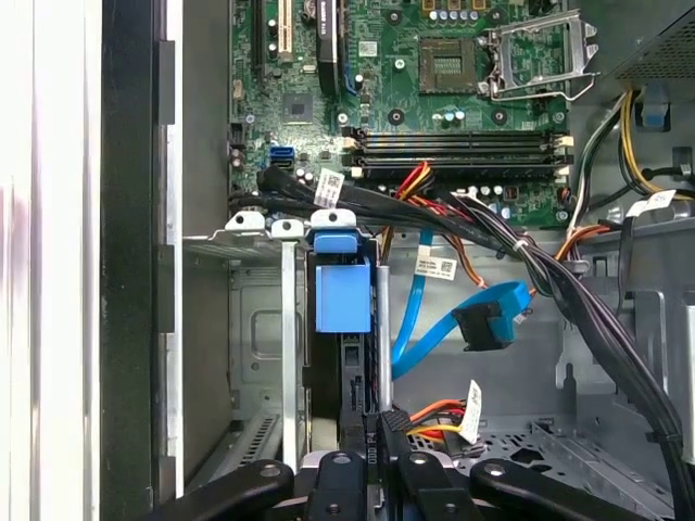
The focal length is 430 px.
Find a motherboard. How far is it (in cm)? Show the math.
Position in the image: (365, 89)
Opposite edges: (230, 113), (566, 113)
Size in the image = 566 - 230 = 336 px
Physical size ≈ 24.3 cm
Depth = focal length * physical size / size in the image = 430 * 24.3 / 336 = 31.1 cm
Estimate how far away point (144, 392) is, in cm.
14.9
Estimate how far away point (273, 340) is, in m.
0.318
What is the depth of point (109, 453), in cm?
14.8
